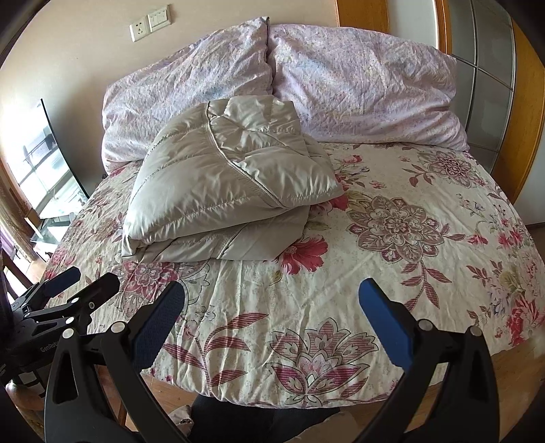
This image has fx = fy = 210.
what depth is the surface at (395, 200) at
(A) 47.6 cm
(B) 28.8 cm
B
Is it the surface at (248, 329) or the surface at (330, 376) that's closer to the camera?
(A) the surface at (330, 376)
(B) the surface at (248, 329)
A
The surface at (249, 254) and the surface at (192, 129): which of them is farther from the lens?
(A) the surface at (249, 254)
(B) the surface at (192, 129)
B
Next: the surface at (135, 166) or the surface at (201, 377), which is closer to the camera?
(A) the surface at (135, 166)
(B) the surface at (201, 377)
B
